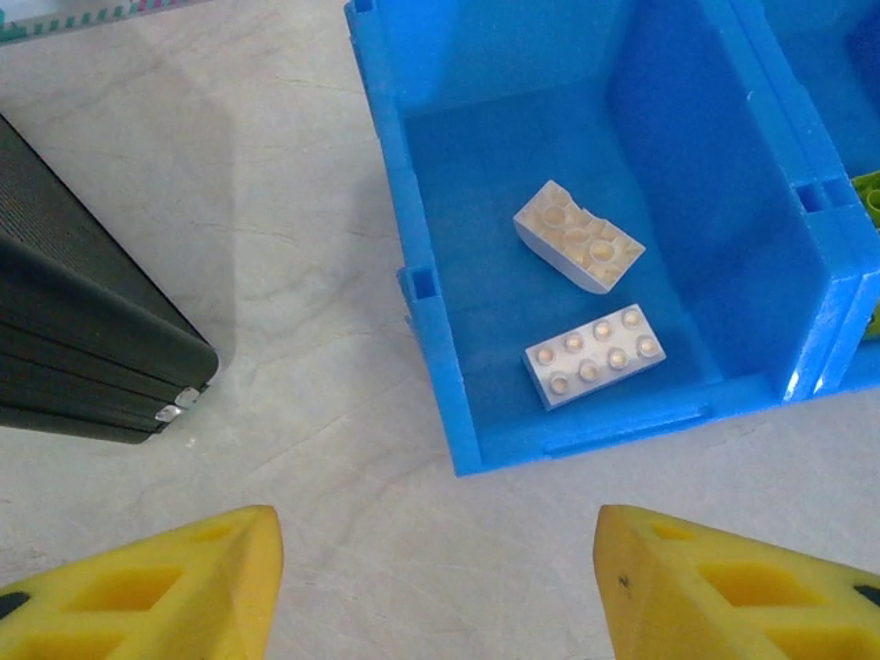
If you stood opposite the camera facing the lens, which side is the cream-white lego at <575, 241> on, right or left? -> Left
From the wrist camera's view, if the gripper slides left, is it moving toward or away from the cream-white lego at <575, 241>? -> Away from
